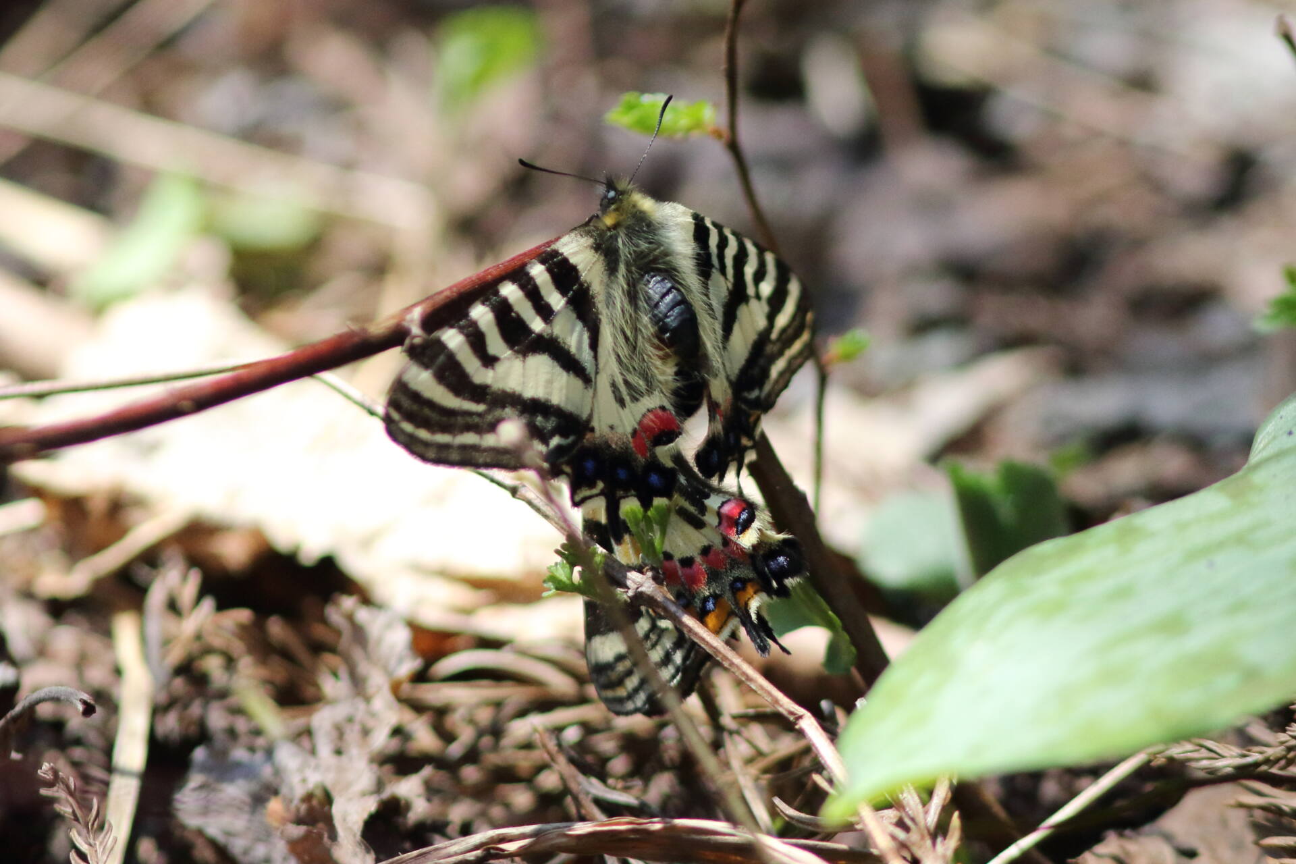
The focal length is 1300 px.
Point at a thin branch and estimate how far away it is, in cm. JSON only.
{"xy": [638, 641], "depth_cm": 15.0}
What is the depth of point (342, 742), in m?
0.213
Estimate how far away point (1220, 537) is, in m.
0.149
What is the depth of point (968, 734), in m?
0.130
